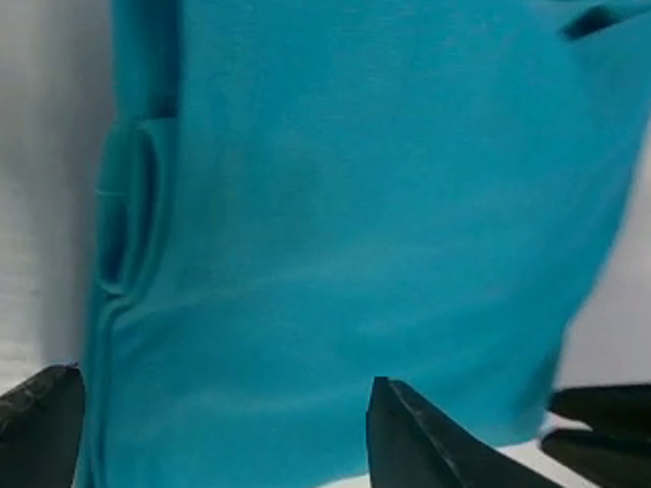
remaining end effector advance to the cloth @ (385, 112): 3 in.
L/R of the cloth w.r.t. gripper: Right.
